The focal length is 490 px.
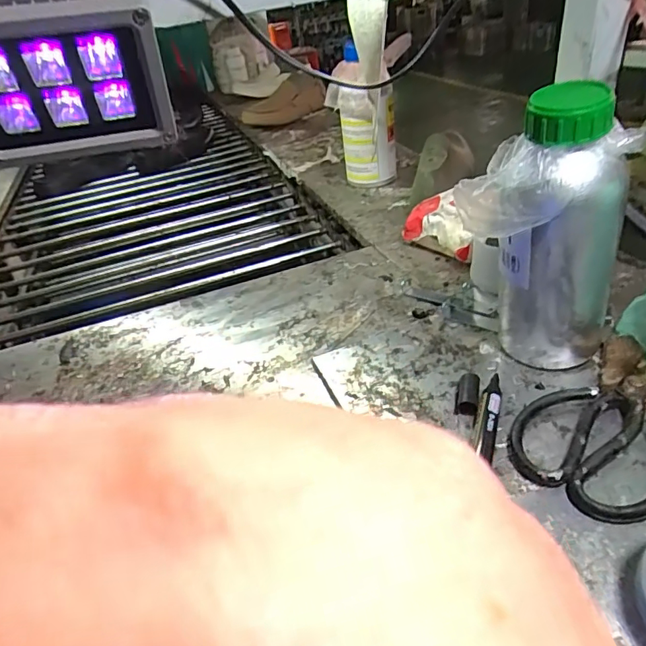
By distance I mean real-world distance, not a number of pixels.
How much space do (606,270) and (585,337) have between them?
0.228 ft

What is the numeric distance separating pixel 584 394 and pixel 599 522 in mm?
107

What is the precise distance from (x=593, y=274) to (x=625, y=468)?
0.152 meters

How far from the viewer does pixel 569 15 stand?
1.449ft

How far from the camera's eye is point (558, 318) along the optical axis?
0.434 metres

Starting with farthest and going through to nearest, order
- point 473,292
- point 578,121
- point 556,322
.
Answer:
point 473,292
point 556,322
point 578,121

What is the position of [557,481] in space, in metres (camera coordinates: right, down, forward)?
(0.162, 0.109, 0.340)

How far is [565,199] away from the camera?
1.093 ft

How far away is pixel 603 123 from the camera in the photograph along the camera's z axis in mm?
319

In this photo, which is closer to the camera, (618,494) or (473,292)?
(618,494)

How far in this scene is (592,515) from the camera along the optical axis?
12.76 inches

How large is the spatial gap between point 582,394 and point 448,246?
0.265m

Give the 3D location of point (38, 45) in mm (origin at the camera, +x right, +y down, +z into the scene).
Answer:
(-143, -139, 247)

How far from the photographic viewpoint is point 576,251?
393 mm

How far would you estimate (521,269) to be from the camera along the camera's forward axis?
39.2 centimetres

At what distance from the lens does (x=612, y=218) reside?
0.366m

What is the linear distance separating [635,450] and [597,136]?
0.227 meters

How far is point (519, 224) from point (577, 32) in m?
0.227

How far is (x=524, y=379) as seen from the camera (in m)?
0.431

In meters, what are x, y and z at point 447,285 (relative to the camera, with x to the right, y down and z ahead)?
(0.145, -0.044, 0.571)

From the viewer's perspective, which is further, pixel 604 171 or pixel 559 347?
pixel 559 347

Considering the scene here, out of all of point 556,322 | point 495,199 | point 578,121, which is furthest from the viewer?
point 556,322
